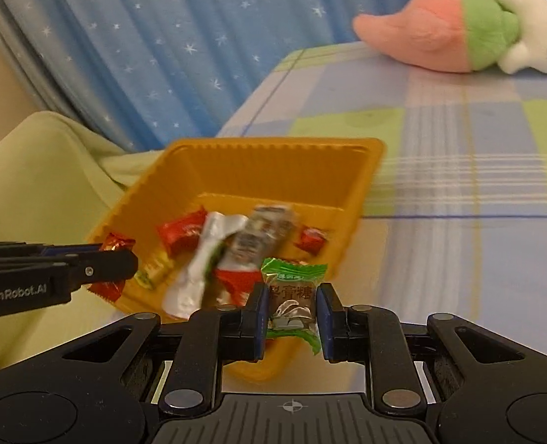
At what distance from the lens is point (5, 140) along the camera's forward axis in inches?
38.70

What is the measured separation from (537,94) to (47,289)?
1.656 ft

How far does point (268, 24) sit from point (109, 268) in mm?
707

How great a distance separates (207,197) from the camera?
0.453 m

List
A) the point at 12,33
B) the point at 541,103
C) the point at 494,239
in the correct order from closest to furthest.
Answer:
the point at 494,239 < the point at 541,103 < the point at 12,33

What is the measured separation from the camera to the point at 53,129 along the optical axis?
3.462 feet

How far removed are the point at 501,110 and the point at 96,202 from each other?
120.9 cm

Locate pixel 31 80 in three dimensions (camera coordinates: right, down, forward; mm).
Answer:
(-901, -502, 1081)

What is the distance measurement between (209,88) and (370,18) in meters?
0.524

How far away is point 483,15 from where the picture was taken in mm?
340

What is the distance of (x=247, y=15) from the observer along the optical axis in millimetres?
728

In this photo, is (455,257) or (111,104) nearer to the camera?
(455,257)

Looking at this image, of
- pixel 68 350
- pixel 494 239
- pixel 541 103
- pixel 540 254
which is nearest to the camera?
pixel 68 350

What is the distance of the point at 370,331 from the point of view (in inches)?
3.32

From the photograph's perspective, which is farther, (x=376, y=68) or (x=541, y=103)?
(x=376, y=68)

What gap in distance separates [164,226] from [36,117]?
3.402 ft

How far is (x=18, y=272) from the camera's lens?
0.452 ft

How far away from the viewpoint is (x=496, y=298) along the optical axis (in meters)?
0.231

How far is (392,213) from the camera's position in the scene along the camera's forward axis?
325mm

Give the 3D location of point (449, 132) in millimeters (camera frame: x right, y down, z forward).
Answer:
(192, -96, 365)

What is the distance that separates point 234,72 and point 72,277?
808mm

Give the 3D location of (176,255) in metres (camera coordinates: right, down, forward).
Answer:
(-0.102, 0.035, 0.380)

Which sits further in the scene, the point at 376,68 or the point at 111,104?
the point at 111,104
